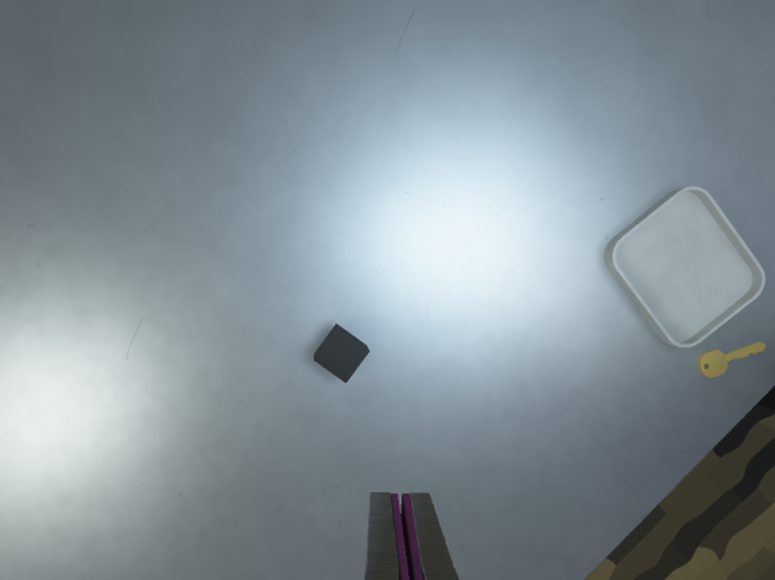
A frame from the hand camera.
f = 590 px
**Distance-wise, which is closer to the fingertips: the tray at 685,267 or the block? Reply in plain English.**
Among the tray and the block, the end effector's fingertips are closer to the block.

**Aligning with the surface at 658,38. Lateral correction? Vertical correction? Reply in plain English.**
You point straight at the surface at 658,38 after moving 0.205 metres to the right and 0.107 metres up.

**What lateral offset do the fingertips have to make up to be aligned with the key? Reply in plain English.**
The lateral offset of the key from the gripper fingertips is 0.263 metres to the right.

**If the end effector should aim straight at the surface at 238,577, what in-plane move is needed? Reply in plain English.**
Along its own axes, the gripper should go toward the surface at 238,577 by 0.089 metres to the left and 0.253 metres down.

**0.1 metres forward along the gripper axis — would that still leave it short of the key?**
yes

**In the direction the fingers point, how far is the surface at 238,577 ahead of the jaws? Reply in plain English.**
Along the gripper's pointing direction, the surface at 238,577 lies ahead of the fingertips by 0.201 metres.

